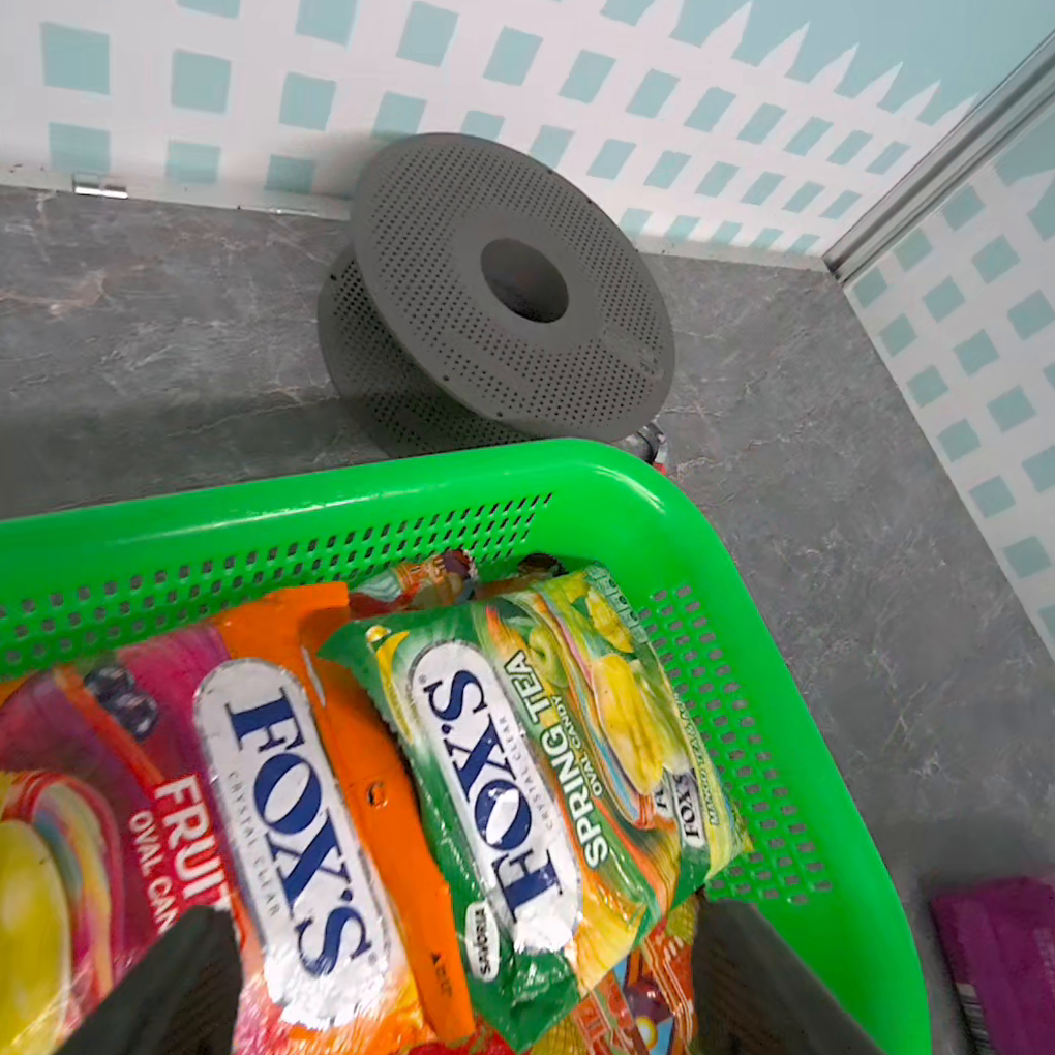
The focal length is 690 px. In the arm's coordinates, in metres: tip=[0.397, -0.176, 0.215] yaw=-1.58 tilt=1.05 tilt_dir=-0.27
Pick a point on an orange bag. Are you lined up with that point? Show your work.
Orange bag: at (386, 813)
Going straight down, the gripper lands at: (283, 966)
Error right in the picture ≈ 0.028 m
Error up in the picture ≈ 0.039 m
Picture right, in the arm's axes = (cos(yaw), sin(yaw)) = (cos(-1.58), sin(-1.58)) = (-0.009, -1.000)
Picture up, in the arm's axes = (-sin(yaw), cos(yaw)) = (1.000, -0.009)
Move = error right × picture right + error up × picture up = 0.028 × (-0.009, -1.000) + 0.039 × (1.000, -0.009) = (0.039, -0.028) m
Goal = tip + move = (0.397, -0.176) + (0.039, -0.028) = (0.436, -0.204) m
Length of the move = √(0.039² + (-0.028)²) = 0.048 m
Lined up (within 0.02 m)? 0.048 ≥ 0.02, so no
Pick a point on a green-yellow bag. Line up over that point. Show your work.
Green-yellow bag: at (549, 772)
Going straight down, the gripper lands at: (283, 966)
Error right in the picture ≈ 0.084 m
Error up in the picture ≈ 0.055 m
Picture right, in the arm's axes = (cos(yaw), sin(yaw)) = (cos(-1.58), sin(-1.58)) = (-0.009, -1.000)
Picture up, in the arm's axes = (-sin(yaw), cos(yaw)) = (1.000, -0.009)
Move = error right × picture right + error up × picture up = 0.084 × (-0.009, -1.000) + 0.055 × (1.000, -0.009) = (0.054, -0.084) m
Goal = tip + move = (0.397, -0.176) + (0.054, -0.084) = (0.451, -0.260) m
Length of the move = √(0.054² + (-0.084)²) = 0.100 m
Lined up to begin with (within 0.02 m)? 0.100 ≥ 0.02, so no
